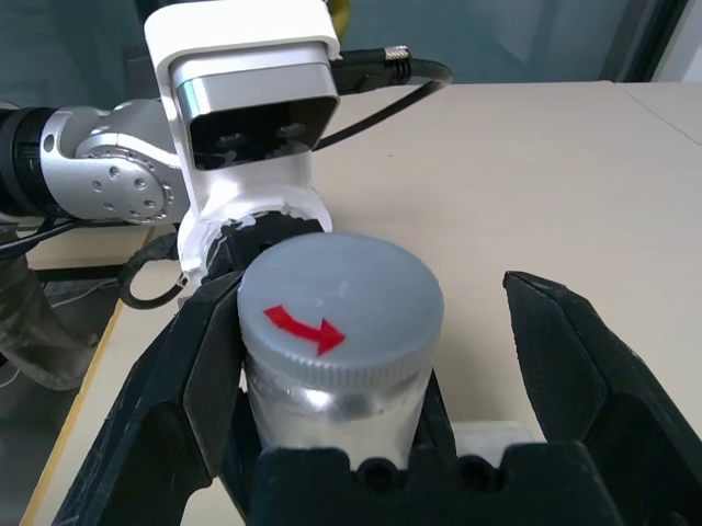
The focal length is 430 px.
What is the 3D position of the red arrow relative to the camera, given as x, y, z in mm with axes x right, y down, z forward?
[-4, 16, 94]

